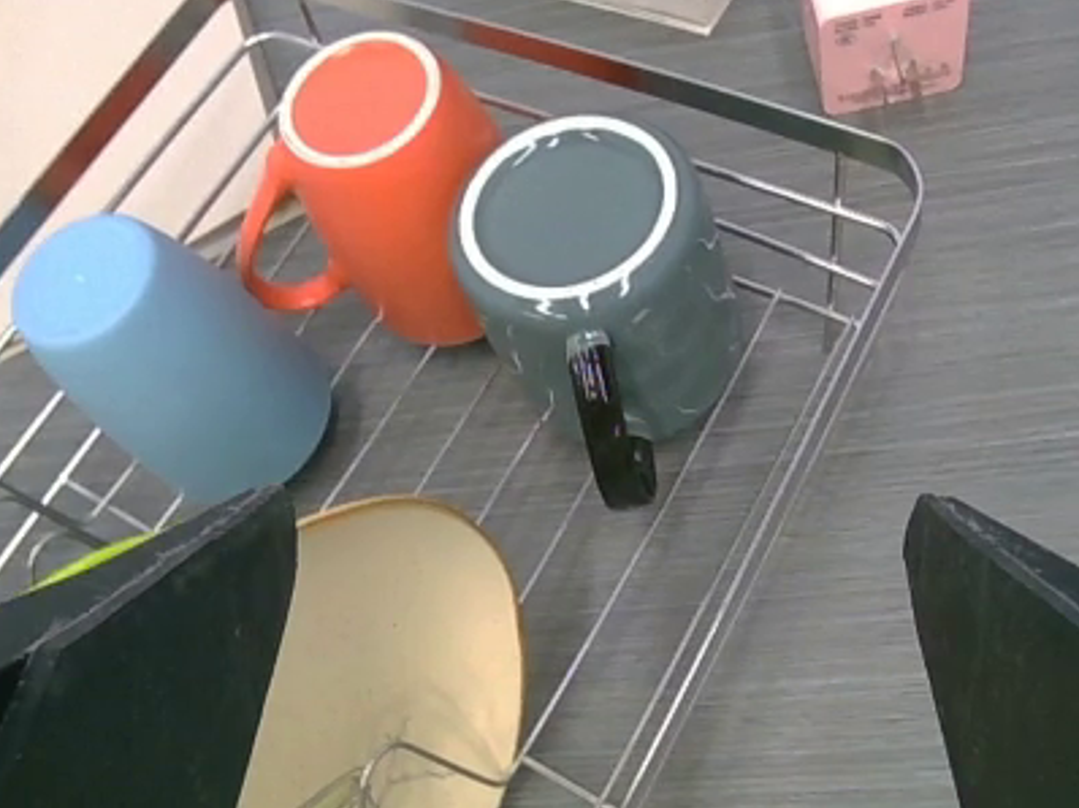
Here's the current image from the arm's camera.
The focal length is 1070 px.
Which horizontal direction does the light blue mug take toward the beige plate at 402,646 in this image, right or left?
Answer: right
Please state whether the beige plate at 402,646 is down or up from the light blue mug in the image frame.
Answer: down
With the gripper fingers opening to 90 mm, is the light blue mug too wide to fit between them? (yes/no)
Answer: no
